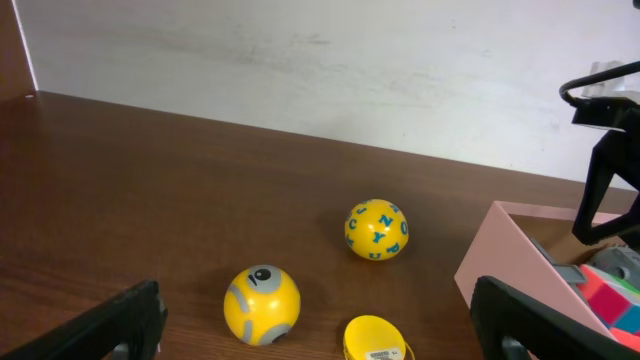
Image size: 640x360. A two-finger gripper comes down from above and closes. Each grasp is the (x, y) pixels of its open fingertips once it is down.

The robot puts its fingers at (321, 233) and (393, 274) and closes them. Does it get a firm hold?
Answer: No

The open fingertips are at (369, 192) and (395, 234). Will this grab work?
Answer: No

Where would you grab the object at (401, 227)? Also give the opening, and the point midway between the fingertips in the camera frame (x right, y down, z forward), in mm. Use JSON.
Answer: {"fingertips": [[343, 215], [410, 251]], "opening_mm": 81, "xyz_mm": [57, 54, 342]}

